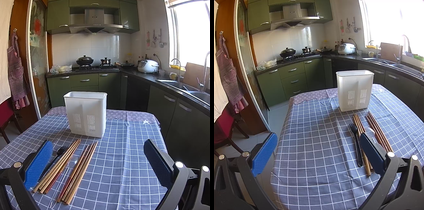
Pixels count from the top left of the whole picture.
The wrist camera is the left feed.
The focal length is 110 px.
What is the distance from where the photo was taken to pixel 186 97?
25.09 inches

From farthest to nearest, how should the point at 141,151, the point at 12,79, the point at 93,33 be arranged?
the point at 93,33 → the point at 12,79 → the point at 141,151

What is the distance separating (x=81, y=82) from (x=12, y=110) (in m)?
1.194

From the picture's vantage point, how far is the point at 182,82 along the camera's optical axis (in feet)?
3.617

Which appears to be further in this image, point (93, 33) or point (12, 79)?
point (93, 33)

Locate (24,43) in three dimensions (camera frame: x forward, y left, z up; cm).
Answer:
(91.7, 93.5, 76.0)

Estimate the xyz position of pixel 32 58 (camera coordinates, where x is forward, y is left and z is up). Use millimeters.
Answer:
(1129, 923, 627)

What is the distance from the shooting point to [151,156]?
0.089 m

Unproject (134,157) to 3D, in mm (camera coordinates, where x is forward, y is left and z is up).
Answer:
(315, -95, -163)

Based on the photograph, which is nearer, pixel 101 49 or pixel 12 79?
pixel 12 79

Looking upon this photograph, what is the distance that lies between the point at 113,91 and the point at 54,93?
105.3 centimetres

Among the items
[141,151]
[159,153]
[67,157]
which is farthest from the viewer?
[141,151]

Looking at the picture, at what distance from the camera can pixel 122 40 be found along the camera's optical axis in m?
2.182

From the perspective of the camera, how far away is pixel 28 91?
45.43 inches

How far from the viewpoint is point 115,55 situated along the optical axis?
2275mm

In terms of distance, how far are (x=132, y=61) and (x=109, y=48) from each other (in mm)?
572

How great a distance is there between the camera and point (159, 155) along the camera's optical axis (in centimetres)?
7.8

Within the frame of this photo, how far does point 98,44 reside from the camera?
211.1cm

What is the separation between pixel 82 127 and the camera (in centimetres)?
40.3

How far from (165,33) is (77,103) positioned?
5.794 ft

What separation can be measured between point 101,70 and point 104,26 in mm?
814

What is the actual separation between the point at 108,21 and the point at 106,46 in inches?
22.93
